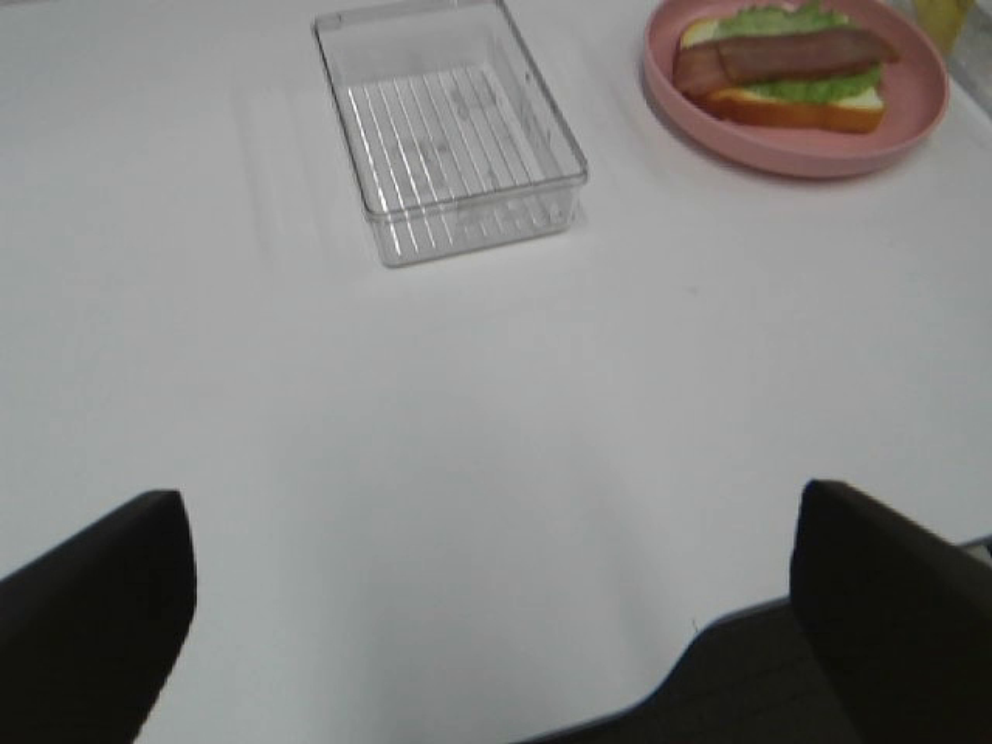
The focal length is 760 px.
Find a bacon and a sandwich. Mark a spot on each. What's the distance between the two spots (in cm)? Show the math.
Bacon: at (738, 61), depth ≈ 52.8 cm
Sandwich: at (769, 65), depth ≈ 52.5 cm
Offset in the image plane ≈ 2.0 cm
Depth offset = 52.8 − 52.5 = 0.3 cm
Distance = √(offset in the image plane² + depth offset²) = √(2.0² + 0.3²) = 2.0 cm
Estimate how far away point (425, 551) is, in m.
0.363
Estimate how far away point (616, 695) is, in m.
0.329
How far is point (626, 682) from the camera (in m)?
0.332
